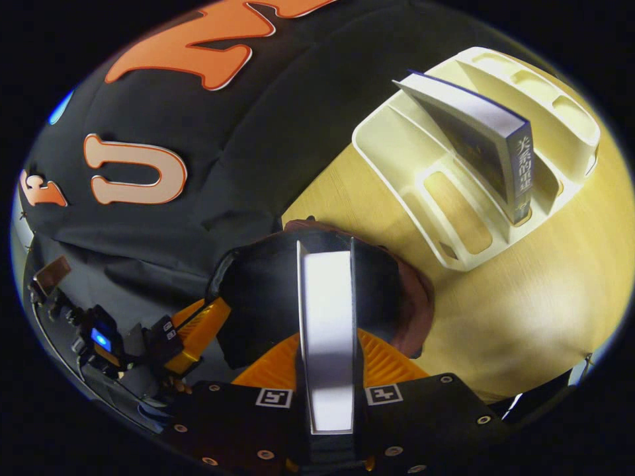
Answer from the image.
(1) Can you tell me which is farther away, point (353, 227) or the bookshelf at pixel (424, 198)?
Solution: point (353, 227)
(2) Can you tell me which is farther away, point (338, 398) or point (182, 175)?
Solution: point (182, 175)
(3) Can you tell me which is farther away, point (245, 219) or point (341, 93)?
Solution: point (245, 219)
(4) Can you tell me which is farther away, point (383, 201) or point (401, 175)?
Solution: point (383, 201)
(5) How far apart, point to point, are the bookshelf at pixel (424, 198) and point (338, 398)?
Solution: 14.7 inches
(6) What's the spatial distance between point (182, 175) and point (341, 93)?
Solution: 16.7 inches
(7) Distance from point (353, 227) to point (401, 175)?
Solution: 8.0 inches
